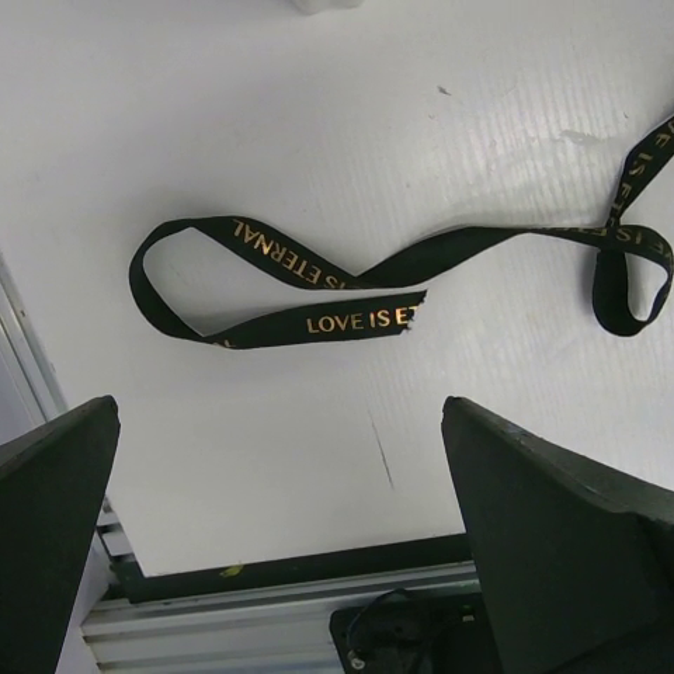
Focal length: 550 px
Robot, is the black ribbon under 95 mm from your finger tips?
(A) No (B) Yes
(A)
